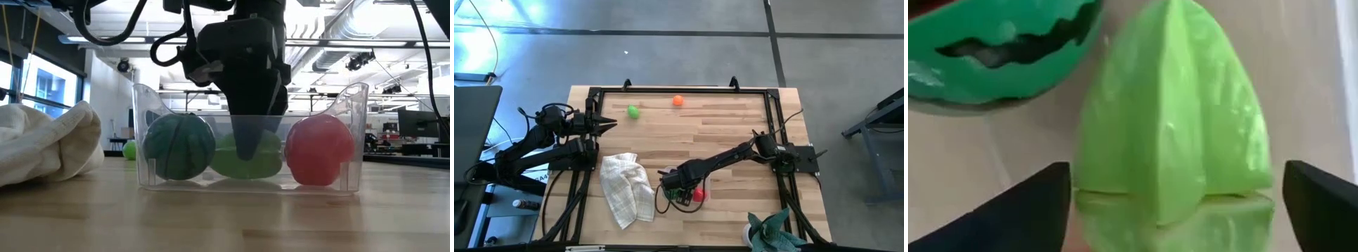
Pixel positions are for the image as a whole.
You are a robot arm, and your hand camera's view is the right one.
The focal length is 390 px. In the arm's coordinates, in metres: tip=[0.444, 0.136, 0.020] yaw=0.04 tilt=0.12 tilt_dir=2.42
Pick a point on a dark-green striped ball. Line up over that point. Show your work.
Dark-green striped ball: at (933, 1)
Where the gripper would land: (1181, 179)
Error right in the image: about -0.043 m
Error up in the image: about 0.047 m
Image right, in the arm's axes = (cos(yaw), sin(yaw)) = (cos(0.04), sin(0.04)) = (0.999, 0.040)
Image up, in the arm's axes = (-sin(yaw), cos(yaw)) = (-0.040, 0.999)
Move = error right * image right + error up * image up = -0.043 * (0.999, 0.040) + 0.047 * (-0.040, 0.999) = (-0.045, 0.045) m
Goal = tip + move = (0.444, 0.136) + (-0.045, 0.045) = (0.399, 0.181) m
Length of the move = sqrt((-0.045)^2 + 0.045^2) = 0.064 m
Lined up before moving (within 0.02 m)? 0.064 >= 0.02, so no
